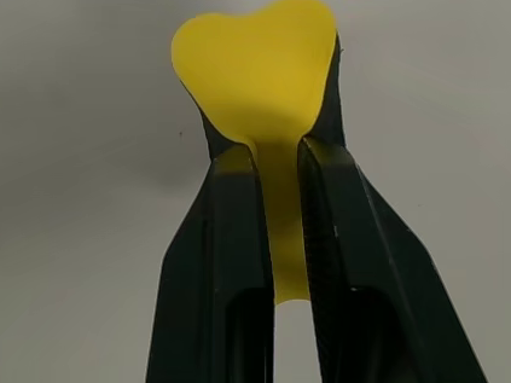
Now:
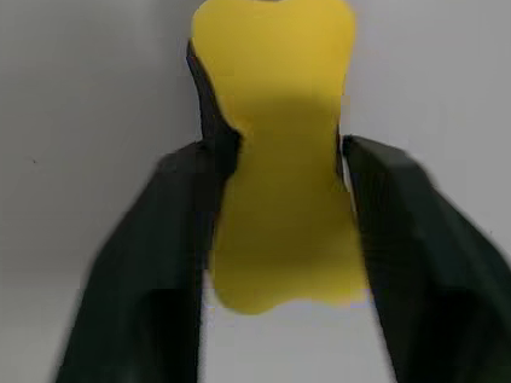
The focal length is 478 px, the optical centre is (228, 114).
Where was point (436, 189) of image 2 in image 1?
on the gripper
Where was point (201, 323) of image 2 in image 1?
on the gripper
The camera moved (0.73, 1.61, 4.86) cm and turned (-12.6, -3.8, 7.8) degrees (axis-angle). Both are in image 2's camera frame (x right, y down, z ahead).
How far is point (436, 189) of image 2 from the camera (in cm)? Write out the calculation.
Match in image 1: it moves with the camera, so can't triangulate
Estimated depth: about 7.5 cm
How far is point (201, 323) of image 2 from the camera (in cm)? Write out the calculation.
Match in image 1: it moves with the camera, so can't triangulate
Estimated depth: about 6.9 cm
